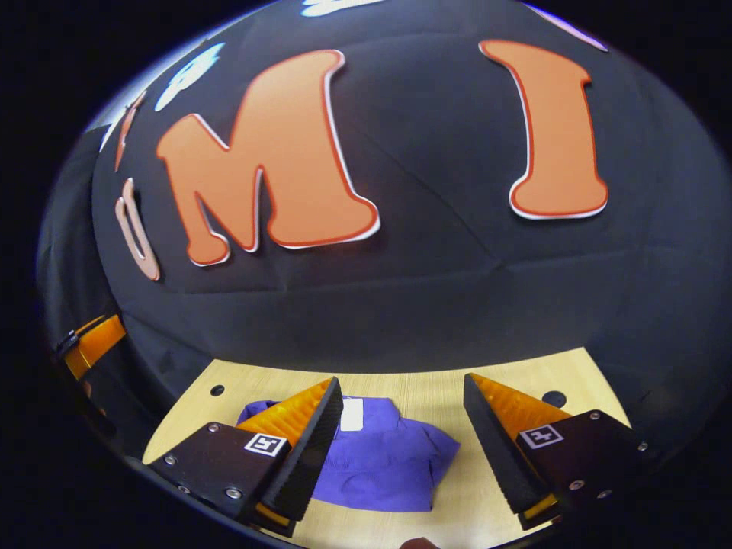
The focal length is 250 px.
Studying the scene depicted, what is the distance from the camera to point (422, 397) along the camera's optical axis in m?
0.452

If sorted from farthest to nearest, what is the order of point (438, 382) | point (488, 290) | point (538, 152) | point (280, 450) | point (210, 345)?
1. point (210, 345)
2. point (438, 382)
3. point (488, 290)
4. point (538, 152)
5. point (280, 450)

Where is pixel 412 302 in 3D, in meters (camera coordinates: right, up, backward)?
(0.083, -0.056, -0.428)

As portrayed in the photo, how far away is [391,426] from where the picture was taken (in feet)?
1.267

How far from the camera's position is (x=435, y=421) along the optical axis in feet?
1.250

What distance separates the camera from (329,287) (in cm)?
43.5

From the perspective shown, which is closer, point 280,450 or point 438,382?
point 280,450

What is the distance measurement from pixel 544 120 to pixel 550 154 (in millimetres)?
63

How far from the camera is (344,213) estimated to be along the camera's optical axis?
1.161ft

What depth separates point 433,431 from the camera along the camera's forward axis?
352 millimetres

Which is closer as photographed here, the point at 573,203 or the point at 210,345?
the point at 573,203

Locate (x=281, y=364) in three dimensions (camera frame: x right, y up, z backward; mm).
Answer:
(-238, -277, -607)

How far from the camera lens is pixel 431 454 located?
0.984 feet

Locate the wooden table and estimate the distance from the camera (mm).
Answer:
(514,381), 416 mm

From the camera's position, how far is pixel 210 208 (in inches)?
14.69

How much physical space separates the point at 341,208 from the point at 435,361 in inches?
16.13

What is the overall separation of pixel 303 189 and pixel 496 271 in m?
0.343

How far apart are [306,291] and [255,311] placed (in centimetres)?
15.6
